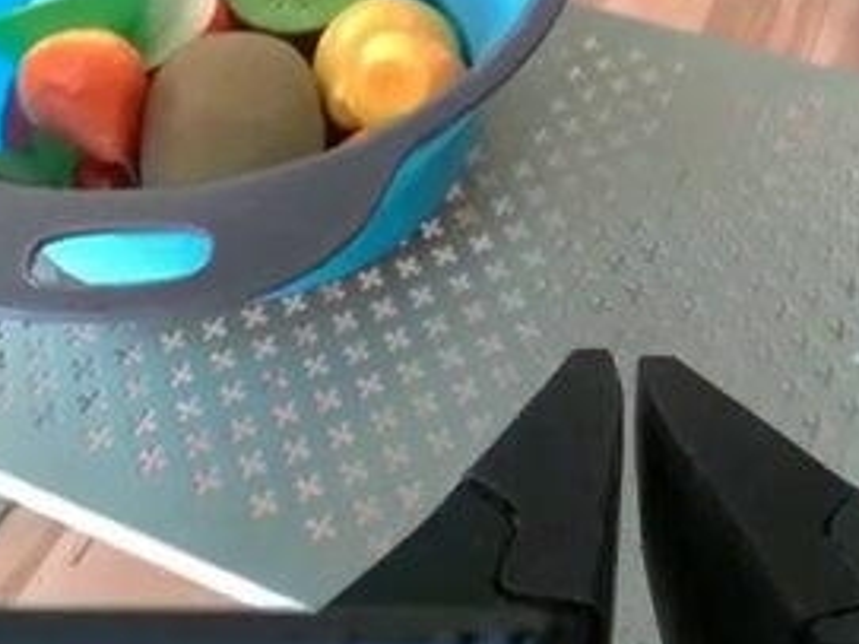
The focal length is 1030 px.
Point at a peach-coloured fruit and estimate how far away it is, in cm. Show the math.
Position in the image: (80, 68)
Edges: (71, 143), (91, 31)
Size in the image = √((91 - 71)² + (143 - 31)²) = 114 px
Actual size ≈ 3.0 cm
Depth = focal length × actual size / size in the image = 1030 × 3.0 / 114 = 27.1 cm
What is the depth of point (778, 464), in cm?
7.9
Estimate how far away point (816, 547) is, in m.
0.066
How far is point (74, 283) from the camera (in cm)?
19.3
